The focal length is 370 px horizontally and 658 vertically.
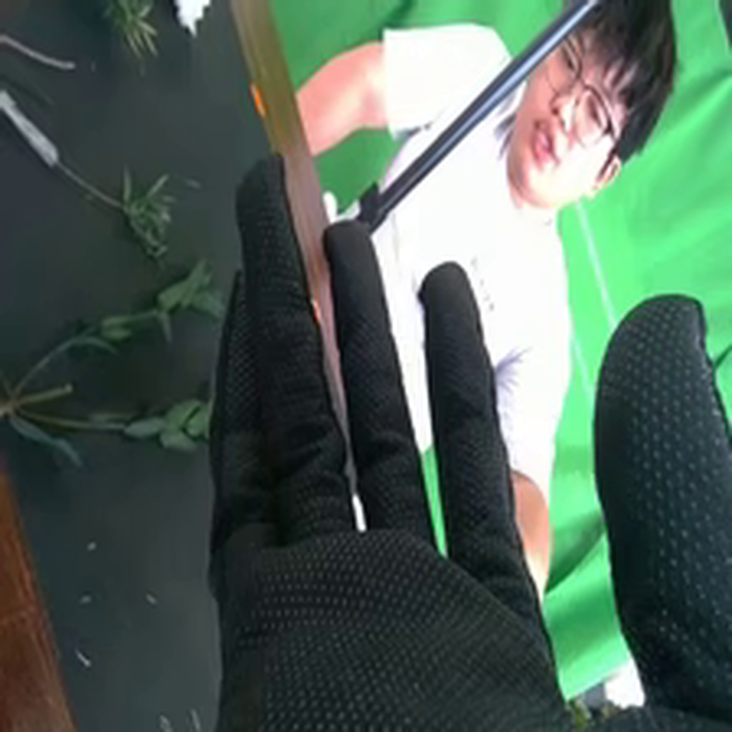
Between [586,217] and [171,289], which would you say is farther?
[586,217]

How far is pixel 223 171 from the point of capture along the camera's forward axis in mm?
304

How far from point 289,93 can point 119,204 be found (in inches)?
13.61

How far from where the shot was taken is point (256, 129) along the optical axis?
38.2 centimetres

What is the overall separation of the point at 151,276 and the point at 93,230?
31mm

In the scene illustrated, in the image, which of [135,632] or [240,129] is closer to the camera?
[135,632]

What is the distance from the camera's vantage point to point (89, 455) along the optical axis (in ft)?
0.513

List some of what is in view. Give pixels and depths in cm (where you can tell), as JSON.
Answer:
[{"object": "white bloom", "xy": [194, 14]}, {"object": "broader-leaved stem", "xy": [178, 423], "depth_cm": 19.9}]

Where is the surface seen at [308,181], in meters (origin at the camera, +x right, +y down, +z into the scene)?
(-0.081, -0.137, 0.493)

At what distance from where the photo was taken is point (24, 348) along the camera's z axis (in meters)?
0.145

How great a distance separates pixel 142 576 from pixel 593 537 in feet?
5.211

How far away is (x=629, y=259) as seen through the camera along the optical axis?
126.2 centimetres

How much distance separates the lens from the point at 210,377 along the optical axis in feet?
0.762

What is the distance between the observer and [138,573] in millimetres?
162

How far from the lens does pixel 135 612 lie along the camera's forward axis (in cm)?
15.7

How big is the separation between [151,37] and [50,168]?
120 mm

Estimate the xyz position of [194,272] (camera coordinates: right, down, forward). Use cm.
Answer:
(-11.3, -3.3, 23.8)

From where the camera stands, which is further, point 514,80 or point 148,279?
point 514,80
